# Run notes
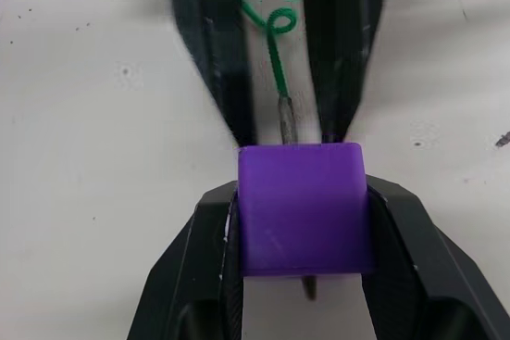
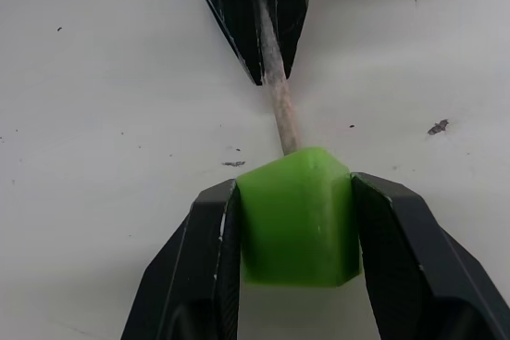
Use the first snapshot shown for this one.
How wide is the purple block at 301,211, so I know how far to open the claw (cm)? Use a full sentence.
Measured across, the purple block at 301,211 comes to 2.8 centimetres.
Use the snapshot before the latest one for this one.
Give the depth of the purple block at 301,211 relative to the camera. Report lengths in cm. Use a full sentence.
The z-distance from the camera to the purple block at 301,211 is 7.9 centimetres.
